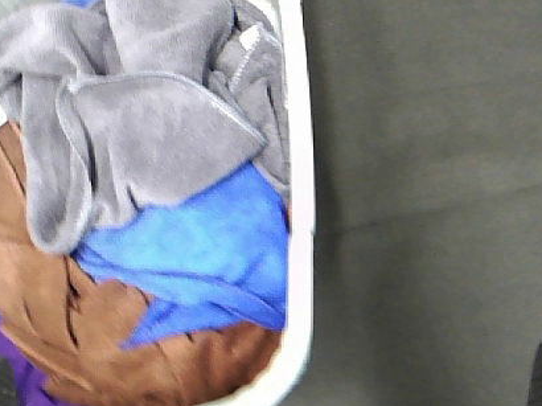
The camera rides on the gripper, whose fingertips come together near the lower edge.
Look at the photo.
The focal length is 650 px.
State the distance between the gripper fingertips and the brown cloth located at (48,294). Measure in centimeters. A rough figure will do. Leave out the unit.
35
Does the grey perforated basket located at (298,173) appear on the left or right relative to the tool tip?
right
Left/right offset of the slate-grey towel located at (146,114) with respect to the end effector (centimeters)? A rough figure will do. Leave out the unit. Count left as positive.
7
Straight-line distance, gripper fingertips to the bright blue cloth located at (198,259) (centimeters)? A rough figure will do. Leave out the unit.
30
